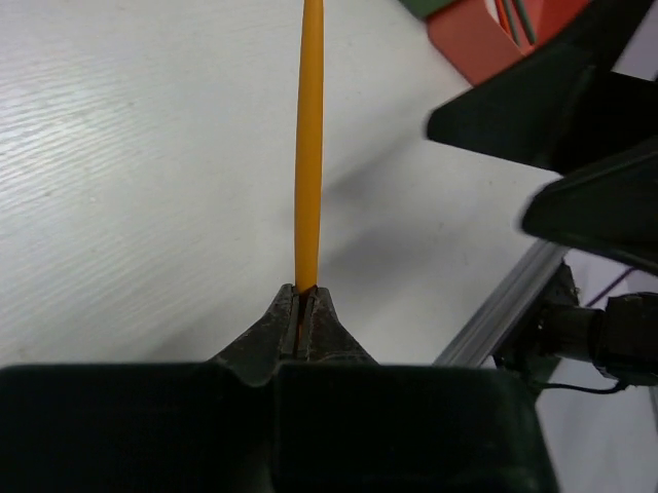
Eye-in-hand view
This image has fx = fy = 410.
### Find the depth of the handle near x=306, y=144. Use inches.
5

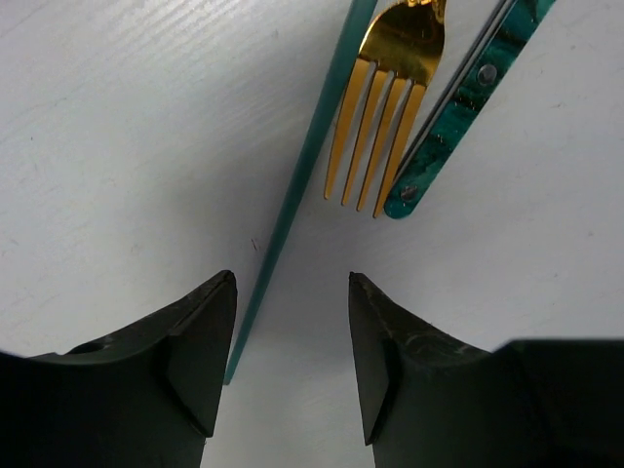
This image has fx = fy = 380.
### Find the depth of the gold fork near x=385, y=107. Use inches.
5

